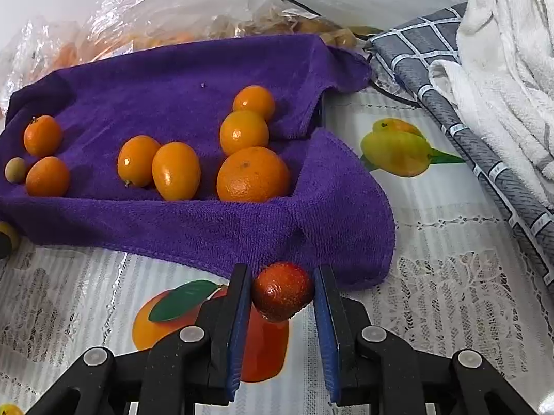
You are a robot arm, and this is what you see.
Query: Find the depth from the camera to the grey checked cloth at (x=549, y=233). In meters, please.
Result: approx. 0.127 m
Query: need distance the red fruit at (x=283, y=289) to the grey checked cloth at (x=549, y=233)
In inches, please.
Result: approx. 5.8 in
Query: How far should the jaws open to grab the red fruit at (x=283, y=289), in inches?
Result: approx. 0.9 in
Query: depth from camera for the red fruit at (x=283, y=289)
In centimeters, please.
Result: approx. 10.4 cm
